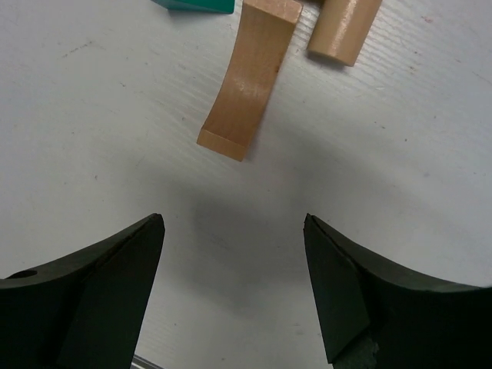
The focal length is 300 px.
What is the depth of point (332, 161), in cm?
17.0
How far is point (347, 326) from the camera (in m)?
0.09
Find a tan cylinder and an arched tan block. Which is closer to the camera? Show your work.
Tan cylinder: pixel (342, 31), depth ≈ 12.8 cm
Arched tan block: pixel (250, 81), depth ≈ 15.1 cm
Comparison: 12.8 < 15.1
Answer: tan cylinder
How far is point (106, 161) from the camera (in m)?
0.19
